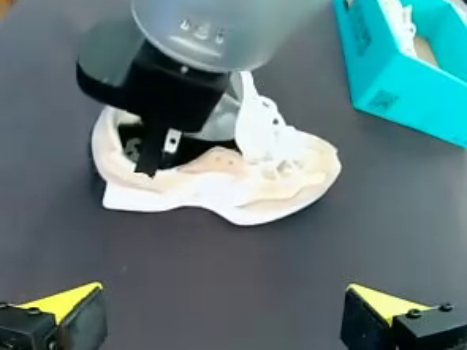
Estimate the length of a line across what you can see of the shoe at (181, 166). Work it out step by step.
Actual size ≈ 22.3 cm
Opposite edges: (107, 185), (306, 134)
Size in pixels = √((306 − 107)² + (185 − 134)²) = 205 px
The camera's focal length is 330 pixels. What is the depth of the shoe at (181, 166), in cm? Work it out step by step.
Distance = focal length × actual size / size in pixels = 330 × 22.3 / 205 = 35.9 cm
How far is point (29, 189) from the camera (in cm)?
34.4
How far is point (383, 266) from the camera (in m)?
0.398
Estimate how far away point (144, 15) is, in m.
0.159
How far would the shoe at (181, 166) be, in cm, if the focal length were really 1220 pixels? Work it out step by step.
Distance = focal length × actual size / size in pixels = 1220 × 22.3 / 205 = 132.7 cm
